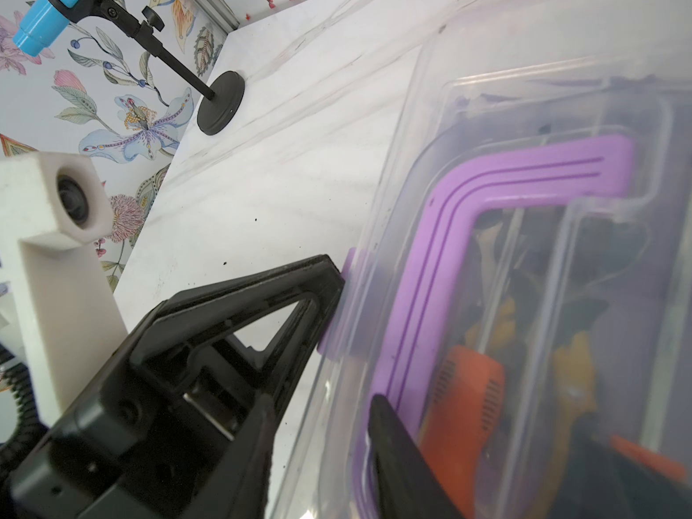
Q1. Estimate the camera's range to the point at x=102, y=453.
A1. around 3.3 in

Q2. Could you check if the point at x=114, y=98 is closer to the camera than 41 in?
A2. yes

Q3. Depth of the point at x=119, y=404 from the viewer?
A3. around 3.5 in

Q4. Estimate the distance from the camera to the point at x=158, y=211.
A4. around 20.5 in

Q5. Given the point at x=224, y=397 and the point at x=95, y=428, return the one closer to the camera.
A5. the point at x=95, y=428

